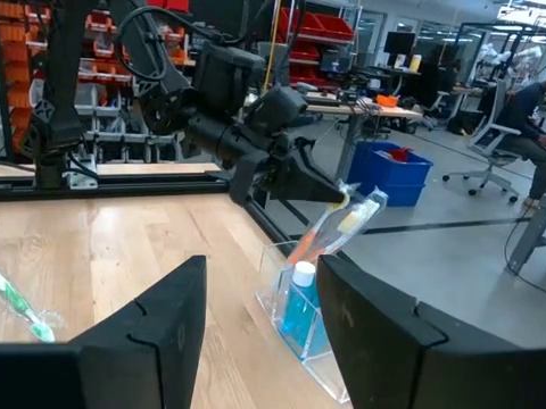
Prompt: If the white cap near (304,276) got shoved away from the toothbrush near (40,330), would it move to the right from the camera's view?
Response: yes

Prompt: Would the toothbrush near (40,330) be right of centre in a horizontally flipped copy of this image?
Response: yes

